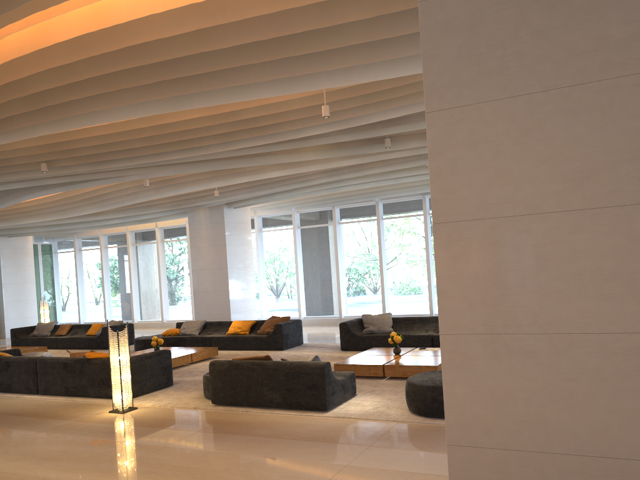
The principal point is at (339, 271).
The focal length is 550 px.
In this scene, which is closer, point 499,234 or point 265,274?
point 499,234

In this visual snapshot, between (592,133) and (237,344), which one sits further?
(237,344)

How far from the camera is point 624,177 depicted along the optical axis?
8.87ft

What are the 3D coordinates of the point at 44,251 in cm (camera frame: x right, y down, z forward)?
(-1128, -78, 2122)

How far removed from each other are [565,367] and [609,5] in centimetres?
181

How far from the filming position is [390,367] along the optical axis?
7965 millimetres

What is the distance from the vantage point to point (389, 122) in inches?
304

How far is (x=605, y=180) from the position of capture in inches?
108

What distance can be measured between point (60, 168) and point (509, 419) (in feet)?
27.8

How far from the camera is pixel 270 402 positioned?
667cm

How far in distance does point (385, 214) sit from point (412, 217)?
2.64 ft

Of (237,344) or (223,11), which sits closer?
(223,11)

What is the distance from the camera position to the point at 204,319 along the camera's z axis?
15.4 meters

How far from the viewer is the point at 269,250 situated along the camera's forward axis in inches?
692

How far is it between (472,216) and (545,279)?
20.1 inches

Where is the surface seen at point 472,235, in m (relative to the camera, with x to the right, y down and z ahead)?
(0.73, -0.20, 3.03)

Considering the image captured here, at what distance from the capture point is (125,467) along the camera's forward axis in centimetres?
499

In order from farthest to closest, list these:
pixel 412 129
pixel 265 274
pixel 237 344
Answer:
pixel 265 274
pixel 237 344
pixel 412 129

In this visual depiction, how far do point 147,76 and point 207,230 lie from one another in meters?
9.82

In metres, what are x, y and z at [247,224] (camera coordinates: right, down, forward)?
(-2.65, -1.38, 15.97)

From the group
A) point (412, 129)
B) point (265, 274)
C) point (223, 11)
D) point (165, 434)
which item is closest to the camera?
point (223, 11)

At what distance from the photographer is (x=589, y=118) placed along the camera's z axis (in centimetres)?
276

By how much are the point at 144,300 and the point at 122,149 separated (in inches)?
483
